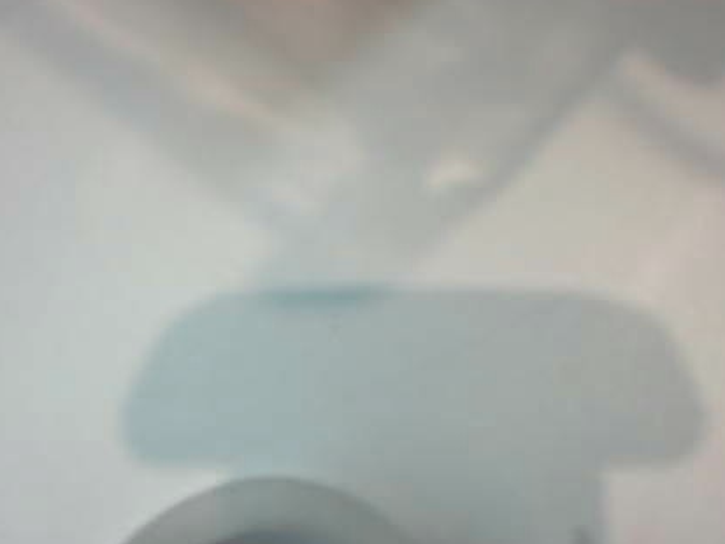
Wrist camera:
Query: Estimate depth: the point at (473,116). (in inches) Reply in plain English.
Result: The point at (473,116) sits 5.3 inches from the camera.
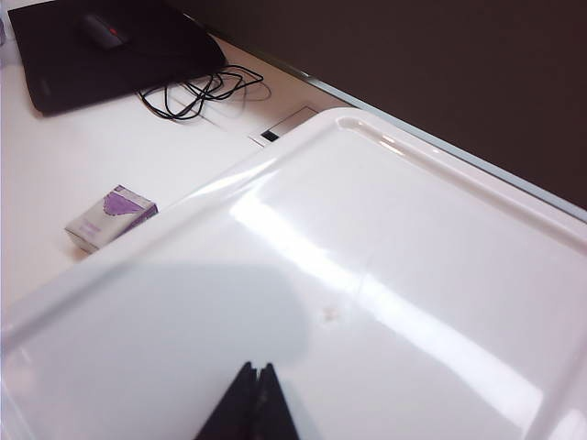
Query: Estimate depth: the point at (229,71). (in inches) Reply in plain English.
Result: The point at (229,71) sits 26.5 inches from the camera.
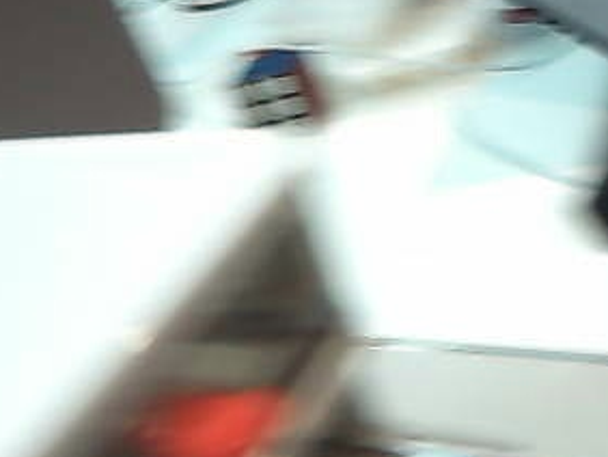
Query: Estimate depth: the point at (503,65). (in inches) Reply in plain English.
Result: The point at (503,65) sits 30.9 inches from the camera.
